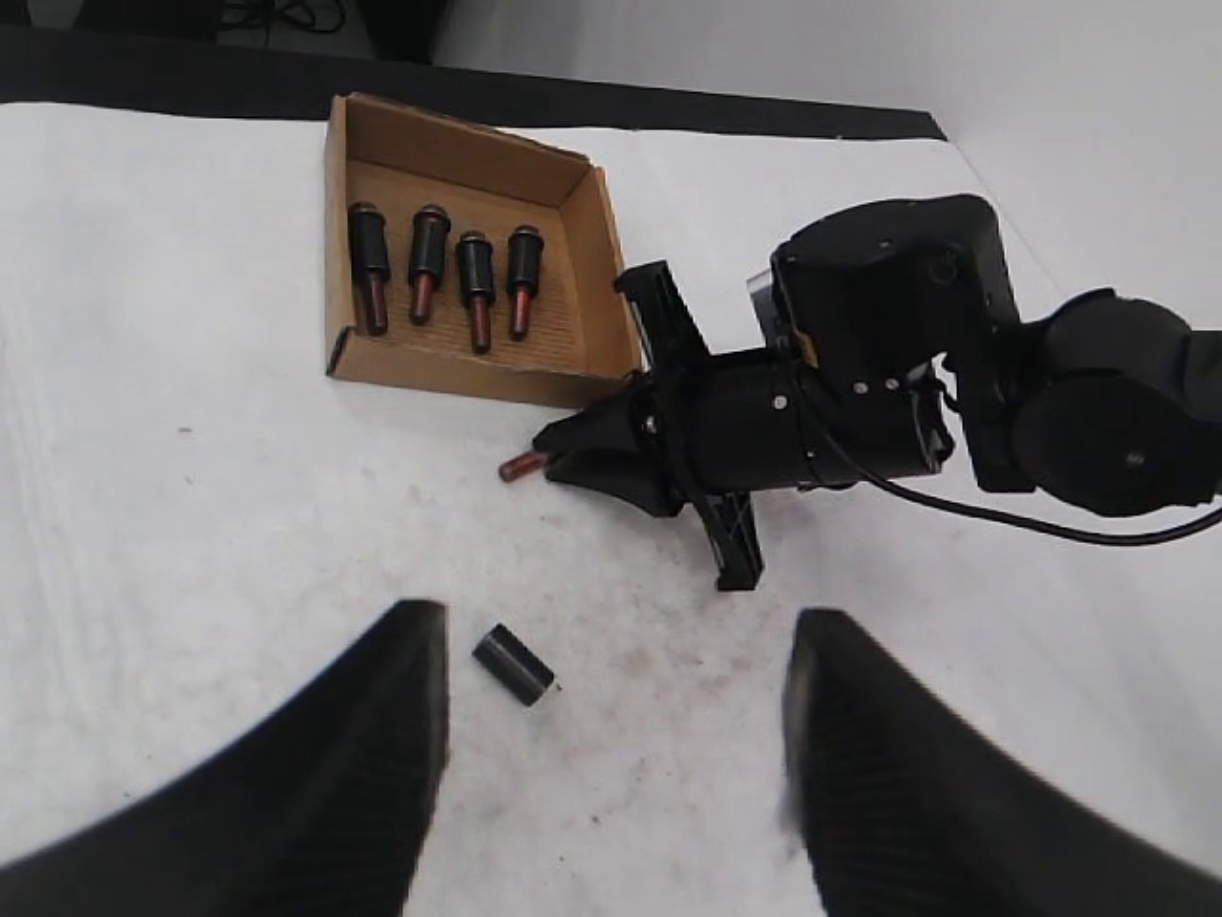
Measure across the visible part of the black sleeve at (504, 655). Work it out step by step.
Actual span: about 3.5 cm
Endpoints: (484, 635), (543, 694)
Span in the image = sqrt((543 - 484)^2 + (694 - 635)^2) = 83 px
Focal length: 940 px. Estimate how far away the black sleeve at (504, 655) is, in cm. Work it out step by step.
Distance = focal length * actual span / span in the image = 940 * 3.5 / 83 = 39.6 cm
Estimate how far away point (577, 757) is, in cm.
40.3
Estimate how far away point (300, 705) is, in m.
0.088
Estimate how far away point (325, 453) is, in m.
0.425
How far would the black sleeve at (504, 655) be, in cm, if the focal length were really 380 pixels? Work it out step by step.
Distance = focal length * actual span / span in the image = 380 * 3.5 / 83 = 16.0 cm
